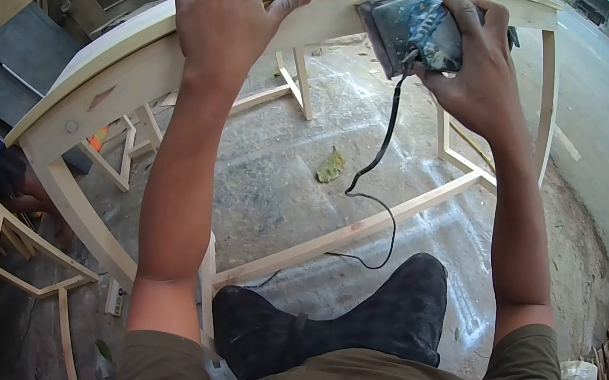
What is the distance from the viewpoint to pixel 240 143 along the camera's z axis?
4.391ft

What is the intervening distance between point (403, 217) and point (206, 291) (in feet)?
2.362

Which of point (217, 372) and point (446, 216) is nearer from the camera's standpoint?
point (217, 372)

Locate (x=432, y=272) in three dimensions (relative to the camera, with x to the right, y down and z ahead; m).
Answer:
(0.345, 0.220, 0.641)

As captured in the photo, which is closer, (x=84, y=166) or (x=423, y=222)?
(x=423, y=222)

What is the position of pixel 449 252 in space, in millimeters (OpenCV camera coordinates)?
(564, 239, 913)

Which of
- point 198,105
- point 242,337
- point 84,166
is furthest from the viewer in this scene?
point 84,166

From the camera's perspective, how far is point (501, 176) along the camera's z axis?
0.233 metres

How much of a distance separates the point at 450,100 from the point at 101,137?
2108mm

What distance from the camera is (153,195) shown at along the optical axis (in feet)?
0.834

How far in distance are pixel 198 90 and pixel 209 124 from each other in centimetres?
3.4

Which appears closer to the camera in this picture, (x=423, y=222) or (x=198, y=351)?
(x=198, y=351)

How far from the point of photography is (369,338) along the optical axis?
0.537 metres

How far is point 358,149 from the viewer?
1.233 metres

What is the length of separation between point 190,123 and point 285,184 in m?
0.936

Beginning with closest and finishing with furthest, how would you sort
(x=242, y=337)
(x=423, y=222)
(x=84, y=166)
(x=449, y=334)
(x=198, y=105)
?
(x=198, y=105)
(x=242, y=337)
(x=449, y=334)
(x=423, y=222)
(x=84, y=166)

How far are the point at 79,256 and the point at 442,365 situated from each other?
178.7 centimetres

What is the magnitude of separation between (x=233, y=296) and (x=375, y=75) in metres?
1.497

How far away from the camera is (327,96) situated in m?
1.441

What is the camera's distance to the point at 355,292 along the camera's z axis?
89.0cm

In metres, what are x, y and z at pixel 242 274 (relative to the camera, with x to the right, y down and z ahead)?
(-0.195, 0.267, 0.800)

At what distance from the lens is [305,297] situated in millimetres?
899

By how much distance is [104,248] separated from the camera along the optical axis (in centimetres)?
33.8
